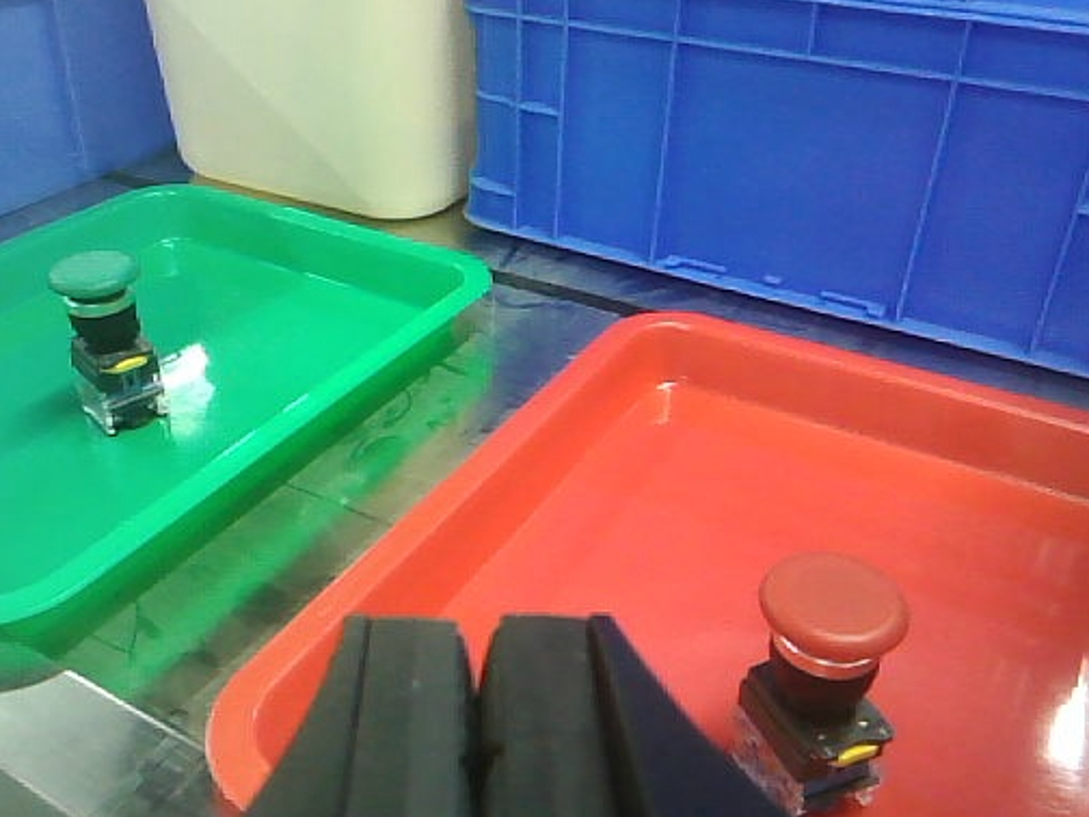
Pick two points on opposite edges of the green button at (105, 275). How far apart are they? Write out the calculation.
Actual size ≈ 3.6 cm
Edges: (50, 275), (137, 275)
Size in the image = 137 - 50 = 87 px
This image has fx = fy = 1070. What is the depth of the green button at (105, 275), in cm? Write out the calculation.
Depth = focal length * actual size / size in the image = 1070 * 3.6 / 87 = 44.3 cm
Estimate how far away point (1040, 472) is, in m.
0.447
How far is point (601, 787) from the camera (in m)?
0.096
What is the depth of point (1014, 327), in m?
0.530
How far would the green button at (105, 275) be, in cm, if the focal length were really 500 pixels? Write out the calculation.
Depth = focal length * actual size / size in the image = 500 * 3.6 / 87 = 20.7 cm
